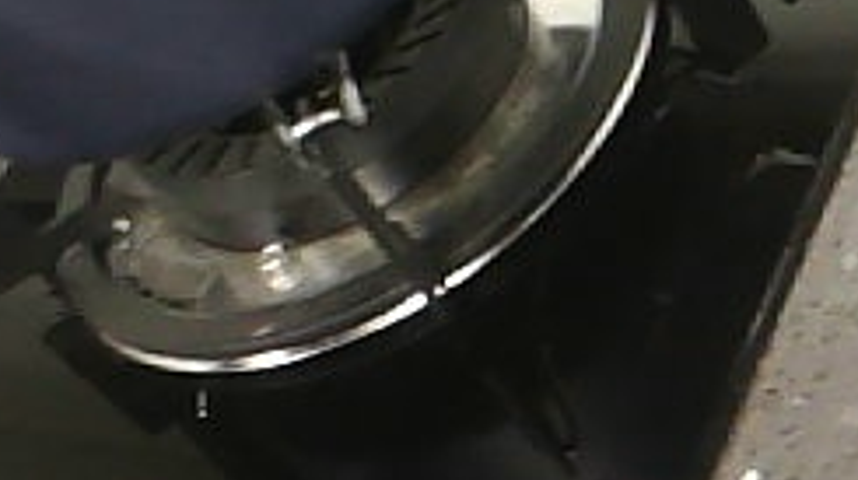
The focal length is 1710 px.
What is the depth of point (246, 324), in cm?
41.1
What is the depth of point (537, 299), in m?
0.388
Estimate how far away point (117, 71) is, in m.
0.358
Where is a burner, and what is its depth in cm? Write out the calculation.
Pixel: (288, 232)
Edges: (326, 79), (468, 274)
Size in pixels = √((468 - 326)² + (274 - 79)²) = 241 px
Real size ≈ 5.4 cm
Depth = focal length · real size / size in pixels = 1710 · 5.4 / 241 = 38.3 cm
